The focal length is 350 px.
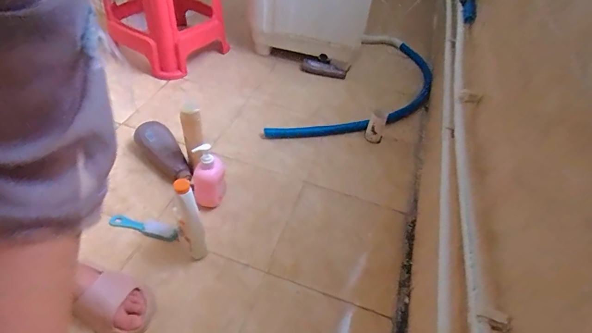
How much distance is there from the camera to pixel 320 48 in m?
1.306

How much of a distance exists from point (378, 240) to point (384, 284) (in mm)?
118

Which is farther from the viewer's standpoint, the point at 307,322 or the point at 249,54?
the point at 249,54

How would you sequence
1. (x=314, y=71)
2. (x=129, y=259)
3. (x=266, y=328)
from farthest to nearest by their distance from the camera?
(x=314, y=71) → (x=129, y=259) → (x=266, y=328)

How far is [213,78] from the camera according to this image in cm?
134.2

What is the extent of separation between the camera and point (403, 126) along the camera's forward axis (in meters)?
1.210

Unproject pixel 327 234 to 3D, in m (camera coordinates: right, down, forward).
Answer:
(0.080, 0.172, 0.887)

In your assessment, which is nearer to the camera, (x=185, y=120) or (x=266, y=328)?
(x=266, y=328)

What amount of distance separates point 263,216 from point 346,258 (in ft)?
0.751

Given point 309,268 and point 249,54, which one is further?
point 249,54

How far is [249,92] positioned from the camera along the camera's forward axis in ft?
4.243

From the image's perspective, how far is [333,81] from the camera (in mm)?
1391

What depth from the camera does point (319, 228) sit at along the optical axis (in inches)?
35.14

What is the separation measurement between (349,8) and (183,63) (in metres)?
0.642

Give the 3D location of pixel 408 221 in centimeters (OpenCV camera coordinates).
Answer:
(29.4, 14.3, 91.8)

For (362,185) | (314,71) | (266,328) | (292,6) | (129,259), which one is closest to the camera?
(266,328)

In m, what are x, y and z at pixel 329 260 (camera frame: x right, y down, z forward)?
(0.079, 0.222, 0.834)

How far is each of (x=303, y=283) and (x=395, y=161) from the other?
522mm

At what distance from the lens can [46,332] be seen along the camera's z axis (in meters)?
0.221

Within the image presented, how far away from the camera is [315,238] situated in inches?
34.28

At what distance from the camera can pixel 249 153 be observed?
41.55 inches

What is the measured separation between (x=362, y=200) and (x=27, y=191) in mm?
832

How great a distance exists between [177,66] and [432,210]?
40.87 inches
